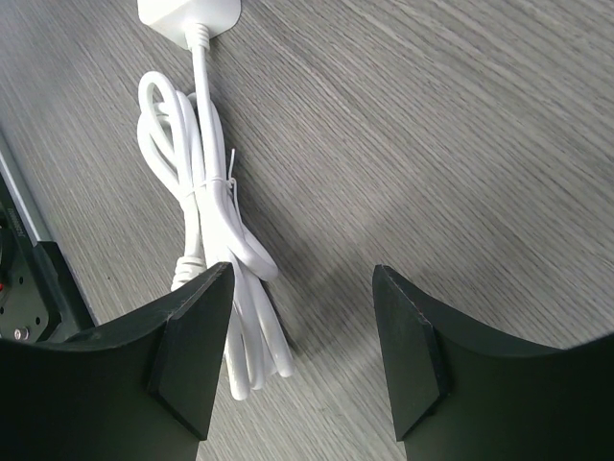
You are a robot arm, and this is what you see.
1. what is distance of the point at (110, 246) to the camera
1) 26.2 centimetres
2) 48.7 centimetres
1)
2. Estimate the camera's range to the point at (362, 116).
1) 34.4 centimetres
2) 17.5 centimetres
2)
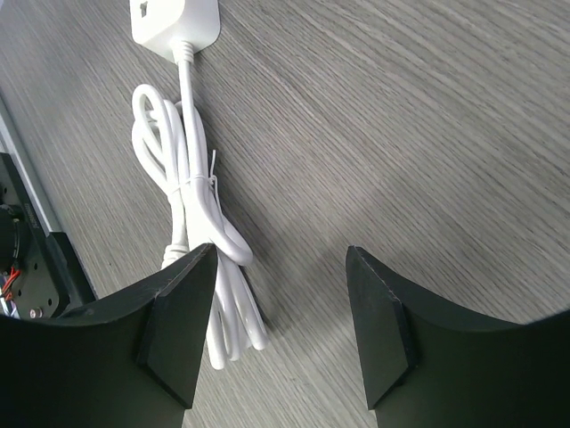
3. what is distance of the point at (370, 262) to the camera
1) 25.8 centimetres
2) 55.2 centimetres
3) 12.0 centimetres
4) 118.1 centimetres
3)
4. Estimate the camera's range to the point at (300, 143).
1) 19.2 centimetres
2) 10.6 centimetres
3) 5.9 centimetres
4) 3.2 centimetres
1)
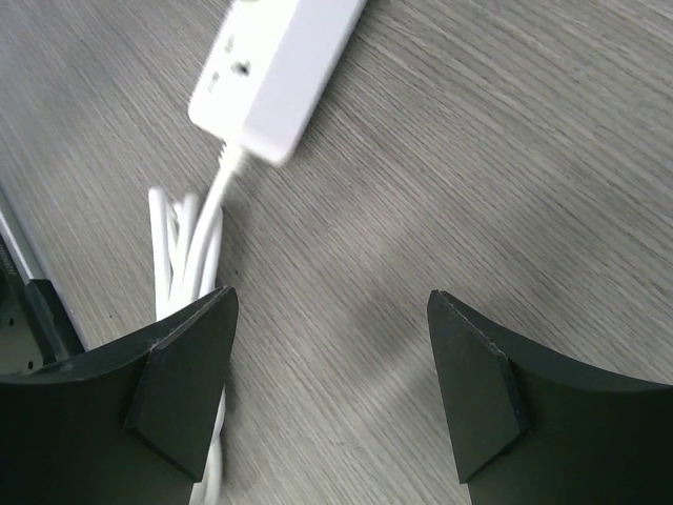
5. what is distance of the point at (17, 263) to the camera
1) 101.3 centimetres
2) 31.8 centimetres
3) 46.8 centimetres
4) 68.8 centimetres
2)
6. Estimate the camera's range to the point at (381, 147).
1) 29.5 centimetres
2) 19.2 centimetres
2)
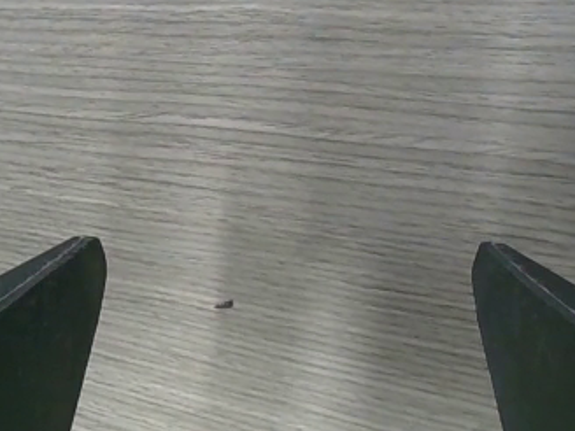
7. what is distance of the point at (405, 84) to the camera
1) 18.7 centimetres
2) 8.8 centimetres
1)
8. Estimate the camera's range to the point at (560, 2).
1) 7.9 centimetres
2) 17.3 centimetres
2)
